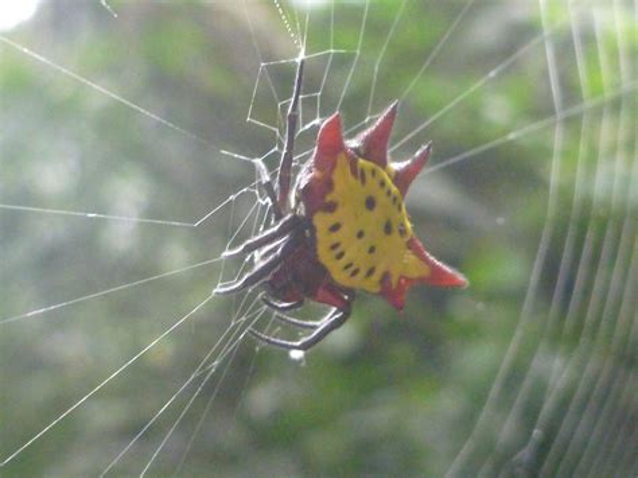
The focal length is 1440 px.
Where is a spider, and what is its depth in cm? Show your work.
Position in the image: (338, 229)
Edges: (298, 348), (395, 103)
Size in the image = √((395 − 298)² + (348 − 103)²) = 264 px
Actual size ≈ 1.5 cm
Depth = focal length × actual size / size in the image = 1440 × 1.5 / 264 = 8.2 cm
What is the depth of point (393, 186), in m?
0.082
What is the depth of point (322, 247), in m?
0.080
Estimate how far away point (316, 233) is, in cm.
8.0
